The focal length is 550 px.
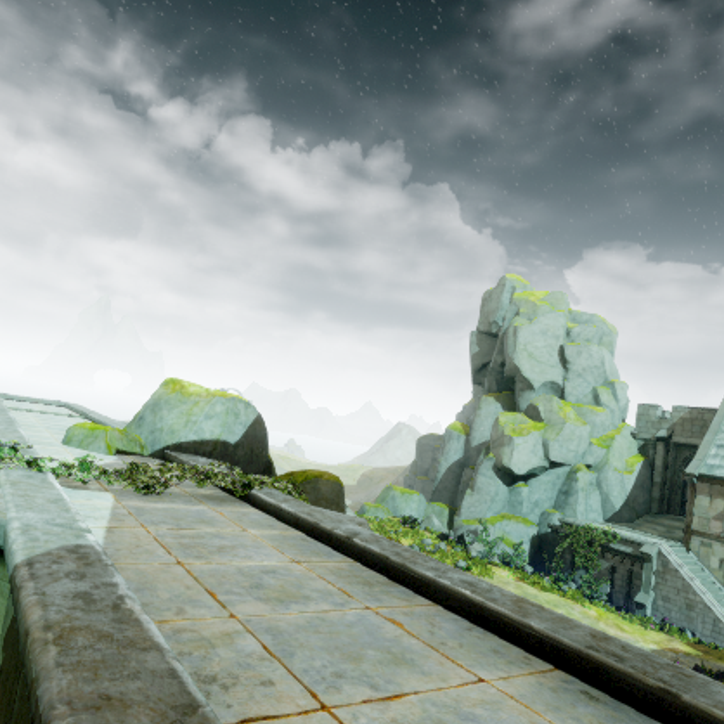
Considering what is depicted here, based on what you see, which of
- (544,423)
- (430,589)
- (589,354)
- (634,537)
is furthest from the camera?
(589,354)

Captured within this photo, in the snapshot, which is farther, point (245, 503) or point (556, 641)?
point (245, 503)

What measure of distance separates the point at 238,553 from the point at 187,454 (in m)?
7.06

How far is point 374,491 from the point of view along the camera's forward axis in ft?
230

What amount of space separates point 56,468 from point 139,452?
4.96 metres

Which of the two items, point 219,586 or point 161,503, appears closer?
point 219,586

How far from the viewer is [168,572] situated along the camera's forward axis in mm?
4826

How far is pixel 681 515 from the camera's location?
118ft

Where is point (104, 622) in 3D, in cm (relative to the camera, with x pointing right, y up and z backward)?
(-148, -150, -306)

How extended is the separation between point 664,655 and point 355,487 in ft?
178

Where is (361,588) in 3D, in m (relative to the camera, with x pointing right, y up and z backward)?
(-0.03, -2.22, -5.41)

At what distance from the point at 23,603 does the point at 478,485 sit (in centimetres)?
3553

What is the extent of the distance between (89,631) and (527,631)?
10.6ft

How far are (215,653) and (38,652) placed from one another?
114 centimetres

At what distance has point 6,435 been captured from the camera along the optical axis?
1033cm

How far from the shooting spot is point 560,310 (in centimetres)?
4214

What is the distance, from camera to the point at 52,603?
3.18 metres

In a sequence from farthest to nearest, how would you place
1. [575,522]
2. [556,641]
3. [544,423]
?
1. [544,423]
2. [575,522]
3. [556,641]

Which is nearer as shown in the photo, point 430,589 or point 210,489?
point 430,589

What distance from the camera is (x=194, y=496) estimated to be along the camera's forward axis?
8.70m

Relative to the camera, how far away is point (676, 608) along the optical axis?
91.1ft

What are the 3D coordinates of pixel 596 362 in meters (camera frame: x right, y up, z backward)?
(16.01, -0.15, -39.51)

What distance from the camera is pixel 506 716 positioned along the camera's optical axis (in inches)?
133
